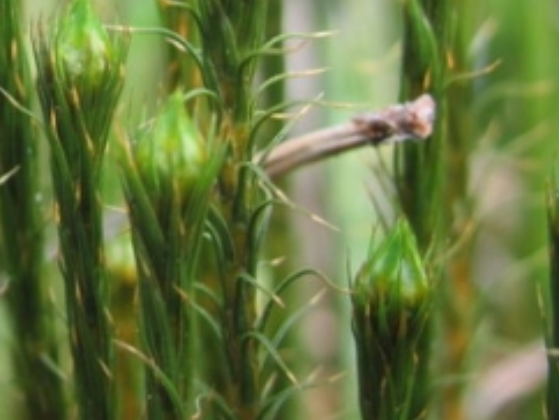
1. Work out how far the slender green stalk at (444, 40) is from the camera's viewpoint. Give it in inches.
5.1
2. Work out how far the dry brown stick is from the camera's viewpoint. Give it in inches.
5.2
